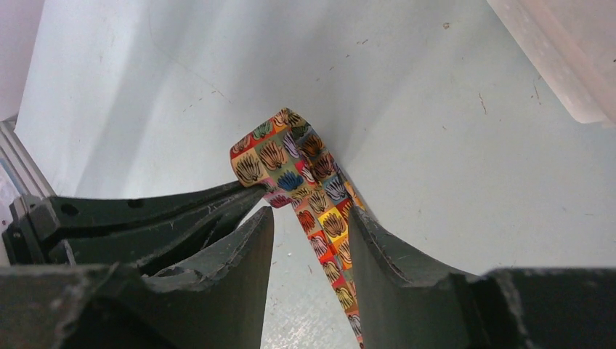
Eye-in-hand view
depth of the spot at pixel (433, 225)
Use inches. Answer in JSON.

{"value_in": 8.6}

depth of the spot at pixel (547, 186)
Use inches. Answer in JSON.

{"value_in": 7.3}

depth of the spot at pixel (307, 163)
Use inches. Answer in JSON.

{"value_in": 8.3}

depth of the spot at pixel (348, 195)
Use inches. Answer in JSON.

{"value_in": 9.6}

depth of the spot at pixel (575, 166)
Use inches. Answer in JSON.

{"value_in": 7.1}

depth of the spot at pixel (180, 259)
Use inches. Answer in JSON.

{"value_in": 7.2}

